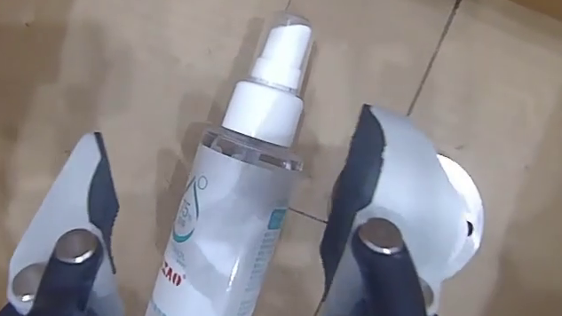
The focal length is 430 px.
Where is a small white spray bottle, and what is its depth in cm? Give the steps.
Pixel: (245, 170)
Endpoints: (187, 183), (284, 215)
Size in the image = √((284 - 187)² + (215 - 183)²) = 102 px
True size ≈ 3.5 cm
Depth = focal length · true size / size in the image = 430 · 3.5 / 102 = 14.8 cm
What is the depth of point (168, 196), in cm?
18.0
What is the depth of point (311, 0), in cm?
17.0
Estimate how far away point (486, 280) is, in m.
0.17
